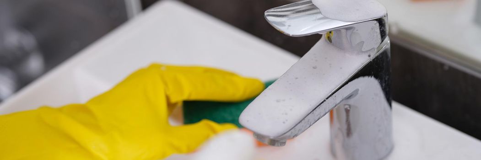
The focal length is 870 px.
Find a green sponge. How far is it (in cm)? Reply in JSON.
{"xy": [215, 110], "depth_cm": 67.4}
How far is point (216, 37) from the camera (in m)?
0.79
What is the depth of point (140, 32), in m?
0.79
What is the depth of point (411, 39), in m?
0.70
